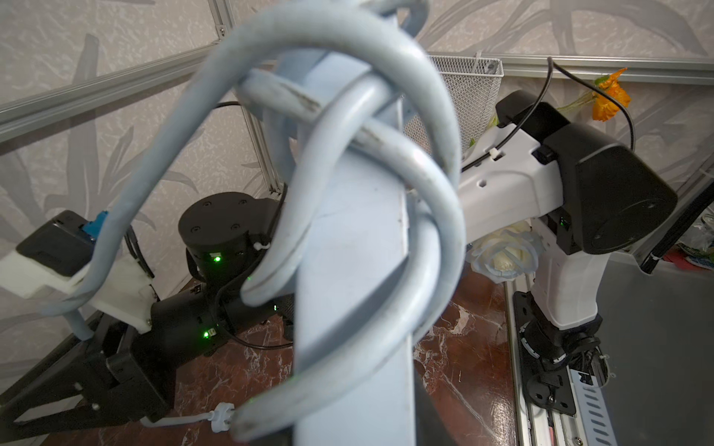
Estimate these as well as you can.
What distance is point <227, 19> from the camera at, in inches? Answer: ~23.0 inches.
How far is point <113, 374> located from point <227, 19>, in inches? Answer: ~27.3 inches.
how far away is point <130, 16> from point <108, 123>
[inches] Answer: ~7.2 inches.
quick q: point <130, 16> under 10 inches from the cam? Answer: No.
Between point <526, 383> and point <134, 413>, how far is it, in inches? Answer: ~20.6 inches.
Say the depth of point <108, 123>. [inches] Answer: ~17.3 inches.
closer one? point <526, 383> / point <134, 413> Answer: Point <134, 413>.
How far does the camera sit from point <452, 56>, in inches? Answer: ~18.8 inches.
